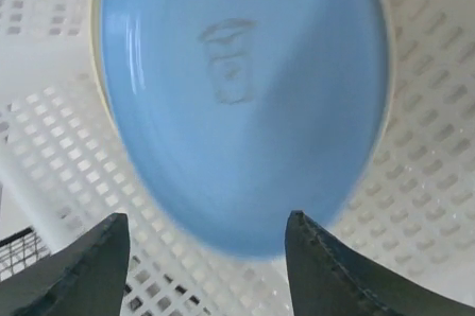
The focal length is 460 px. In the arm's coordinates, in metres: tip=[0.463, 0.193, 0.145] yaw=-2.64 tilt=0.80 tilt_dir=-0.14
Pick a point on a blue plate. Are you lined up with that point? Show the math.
Blue plate: pixel (243, 24)
Going straight down, the gripper lands at: (349, 131)
Gap right in the image ≈ -0.063 m
Gap up in the image ≈ 0.046 m
Image right, in the arm's axes = (cos(yaw), sin(yaw)) = (cos(-2.64), sin(-2.64)) = (-0.877, -0.481)
Image up, in the arm's axes = (-sin(yaw), cos(yaw)) = (0.481, -0.877)
Move = gap right × image right + gap up × image up = -0.063 × (-0.877, -0.481) + 0.046 × (0.481, -0.877) = (0.077, -0.010) m
Goal = tip + move = (0.463, 0.193) + (0.077, -0.010) = (0.540, 0.183) m
Distance to move = √(0.077² + (-0.010)²) = 0.078 m
Lined up (within 0.02 m)? 0.078 ≥ 0.02, so no
